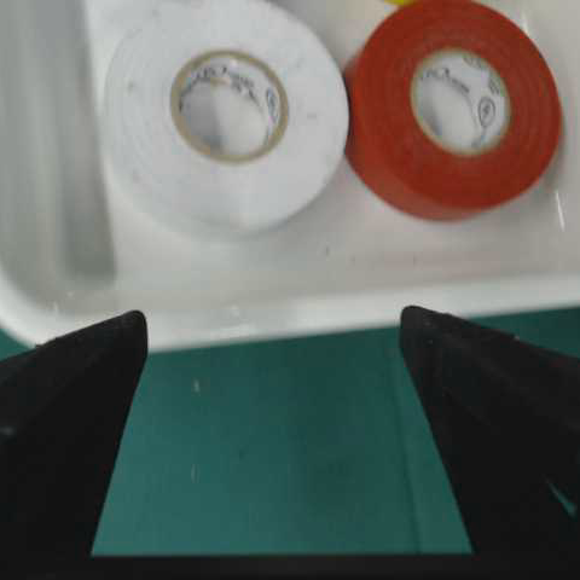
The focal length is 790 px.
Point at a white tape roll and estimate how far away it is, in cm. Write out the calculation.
Position in the image: (226, 103)
Edges: (105, 116), (347, 116)
Apparent size = 347 - 105 = 242 px
Real size ≈ 7.5 cm
Depth = focal length × real size / apparent size = 790 × 7.5 / 242 = 24.5 cm
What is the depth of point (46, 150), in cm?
24.4
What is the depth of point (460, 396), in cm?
12.4
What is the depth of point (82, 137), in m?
0.249
